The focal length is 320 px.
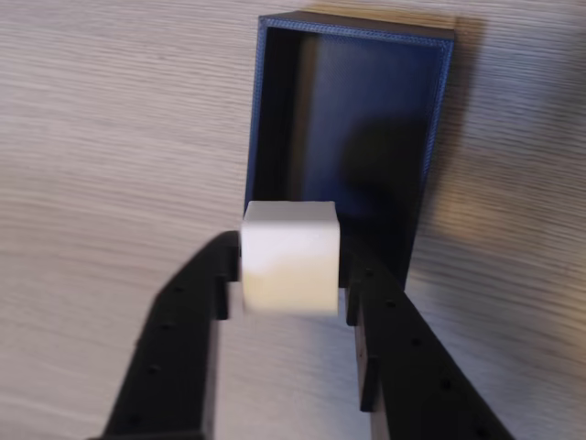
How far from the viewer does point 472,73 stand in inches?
4.89

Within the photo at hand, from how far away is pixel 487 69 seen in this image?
0.123 metres

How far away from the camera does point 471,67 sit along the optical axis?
124 millimetres

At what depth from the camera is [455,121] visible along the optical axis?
129 millimetres

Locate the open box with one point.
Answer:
(375,109)

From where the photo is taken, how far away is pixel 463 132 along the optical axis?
129 millimetres

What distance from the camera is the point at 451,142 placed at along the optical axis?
13.1 centimetres

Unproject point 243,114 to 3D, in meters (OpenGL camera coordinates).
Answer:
(-0.021, 0.048, -0.138)

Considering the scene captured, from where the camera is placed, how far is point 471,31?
0.122 m

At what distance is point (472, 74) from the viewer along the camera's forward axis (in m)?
0.124
